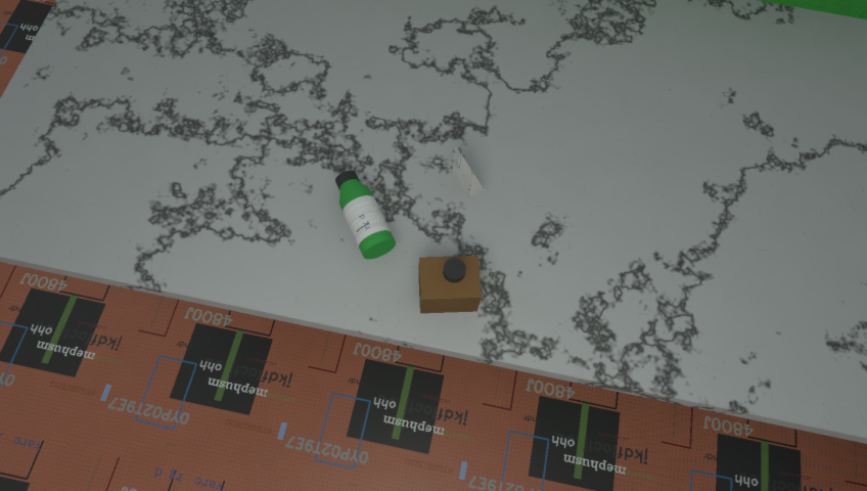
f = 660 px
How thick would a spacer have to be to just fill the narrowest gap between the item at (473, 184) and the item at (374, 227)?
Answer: 119 mm
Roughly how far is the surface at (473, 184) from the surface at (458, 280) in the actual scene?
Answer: 150 mm
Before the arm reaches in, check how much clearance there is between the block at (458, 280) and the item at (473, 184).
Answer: 108 mm
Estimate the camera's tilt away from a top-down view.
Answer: 23°
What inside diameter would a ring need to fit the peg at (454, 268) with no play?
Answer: 27 mm
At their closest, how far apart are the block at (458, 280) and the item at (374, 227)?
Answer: 44 mm
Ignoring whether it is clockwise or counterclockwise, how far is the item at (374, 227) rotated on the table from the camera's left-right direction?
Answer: 65°
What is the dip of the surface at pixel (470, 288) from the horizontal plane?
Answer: 0°
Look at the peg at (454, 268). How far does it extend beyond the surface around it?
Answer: 13 mm
